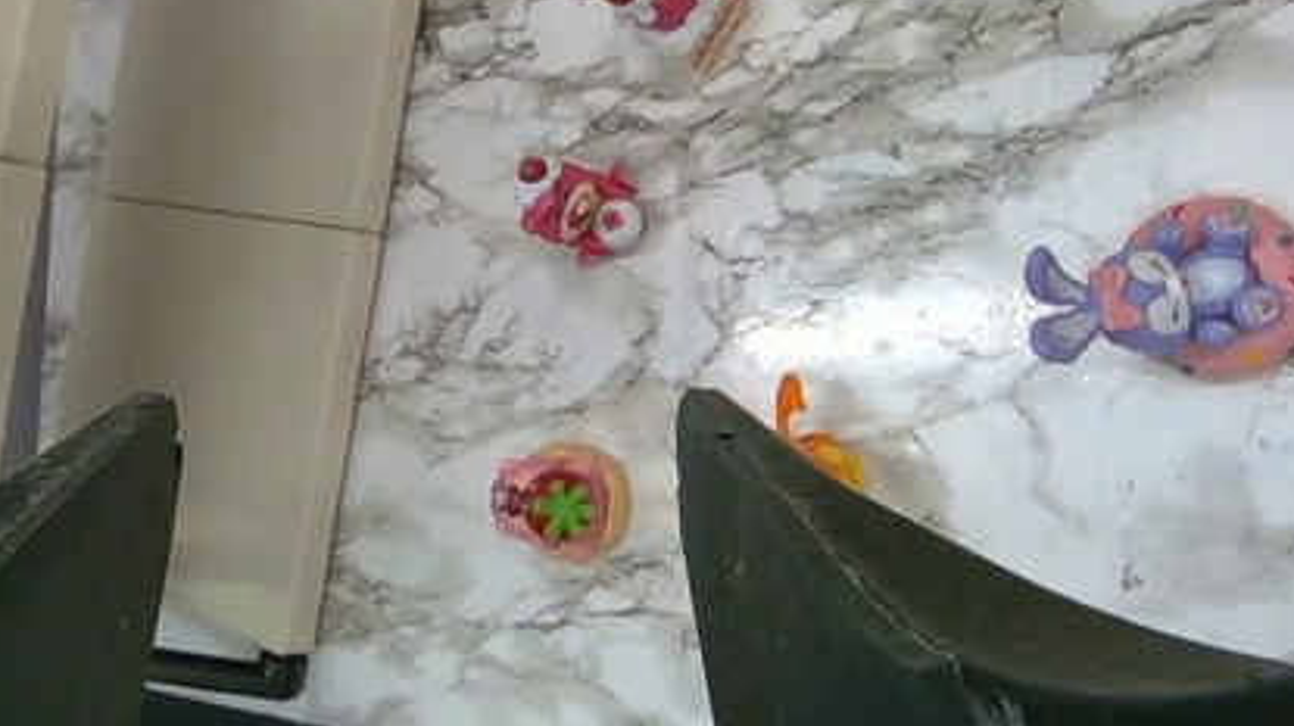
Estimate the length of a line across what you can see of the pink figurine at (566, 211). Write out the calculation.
Real span ~ 5.5 cm
Endpoints: (522, 211), (640, 211)
Span in pixels = 640 - 522 = 118 px
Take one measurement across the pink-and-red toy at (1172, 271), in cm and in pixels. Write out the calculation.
Real span ~ 5.4 cm
Endpoints: (1172, 207), (1172, 366)
Span in pixels = 366 - 207 = 159 px
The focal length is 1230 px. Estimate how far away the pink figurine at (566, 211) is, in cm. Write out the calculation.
Distance = focal length * real span / span in pixels = 1230 * 5.5 / 118 = 57.3 cm
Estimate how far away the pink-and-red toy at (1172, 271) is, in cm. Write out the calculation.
Distance = focal length * real span / span in pixels = 1230 * 5.4 / 159 = 41.8 cm
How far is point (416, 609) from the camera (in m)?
0.630
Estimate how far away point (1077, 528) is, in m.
0.444
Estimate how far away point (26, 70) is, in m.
0.497
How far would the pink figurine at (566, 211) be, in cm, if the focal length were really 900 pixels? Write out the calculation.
Distance = focal length * real span / span in pixels = 900 * 5.5 / 118 = 41.9 cm
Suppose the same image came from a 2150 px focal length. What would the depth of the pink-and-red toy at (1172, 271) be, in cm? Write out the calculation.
Distance = focal length * real span / span in pixels = 2150 * 5.4 / 159 = 73.0 cm
